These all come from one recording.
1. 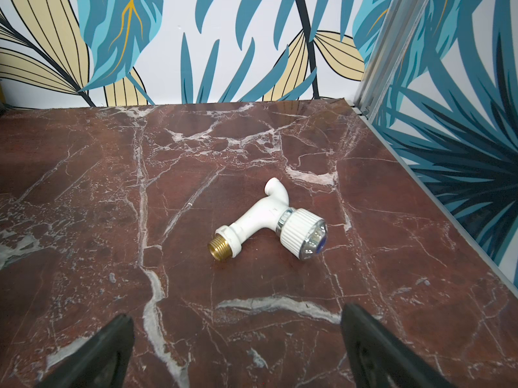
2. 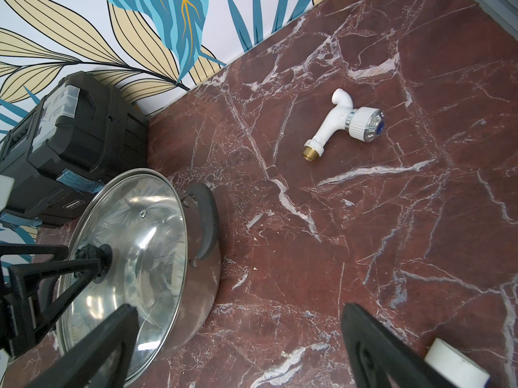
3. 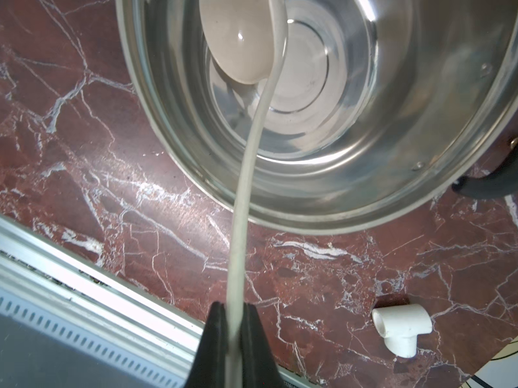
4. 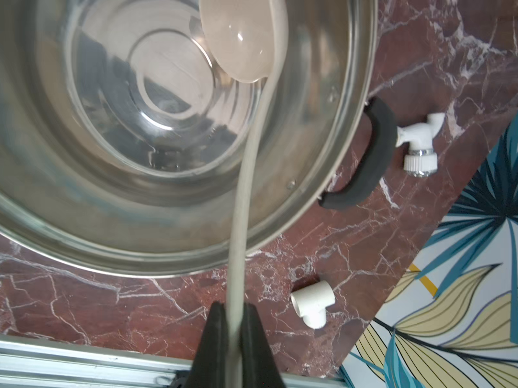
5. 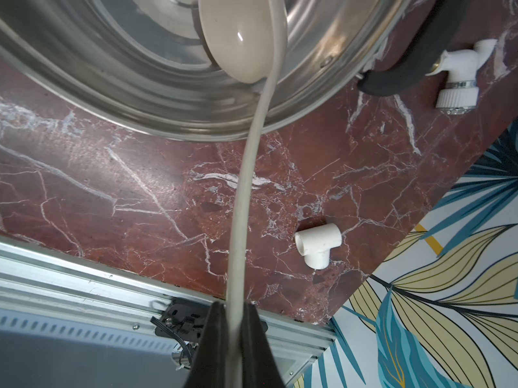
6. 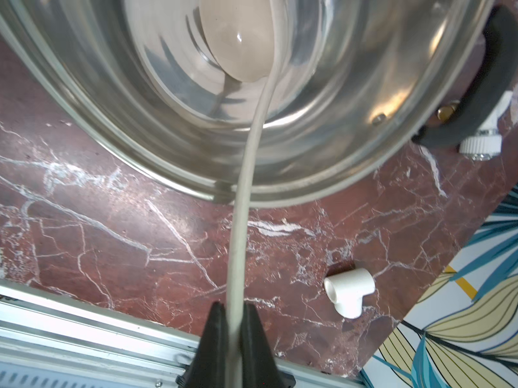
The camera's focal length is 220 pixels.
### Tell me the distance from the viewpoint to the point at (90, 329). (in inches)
approximately 9.7in

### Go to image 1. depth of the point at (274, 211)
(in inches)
approximately 8.3in

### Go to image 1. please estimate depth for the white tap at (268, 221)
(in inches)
approximately 8.2in

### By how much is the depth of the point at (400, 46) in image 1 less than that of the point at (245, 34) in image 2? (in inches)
3.1in

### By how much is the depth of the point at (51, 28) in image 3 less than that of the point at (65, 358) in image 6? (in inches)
1.8in

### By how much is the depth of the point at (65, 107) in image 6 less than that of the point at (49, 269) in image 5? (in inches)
6.2in

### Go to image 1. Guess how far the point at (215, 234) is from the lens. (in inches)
approximately 7.8in

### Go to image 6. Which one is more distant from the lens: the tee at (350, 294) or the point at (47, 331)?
the tee at (350, 294)

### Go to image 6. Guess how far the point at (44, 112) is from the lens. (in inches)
approximately 6.7in

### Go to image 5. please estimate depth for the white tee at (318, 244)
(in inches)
approximately 13.2in

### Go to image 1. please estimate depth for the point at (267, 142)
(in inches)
approximately 12.7in

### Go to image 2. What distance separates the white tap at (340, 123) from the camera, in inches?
approximately 12.2in

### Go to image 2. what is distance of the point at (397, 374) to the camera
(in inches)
approximately 2.8in

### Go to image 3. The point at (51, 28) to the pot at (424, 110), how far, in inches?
approximately 14.5in

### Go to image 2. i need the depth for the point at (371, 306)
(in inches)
approximately 10.2in

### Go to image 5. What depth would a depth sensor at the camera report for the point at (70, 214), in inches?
approximately 8.9in

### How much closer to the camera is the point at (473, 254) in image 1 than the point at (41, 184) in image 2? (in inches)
6.1in

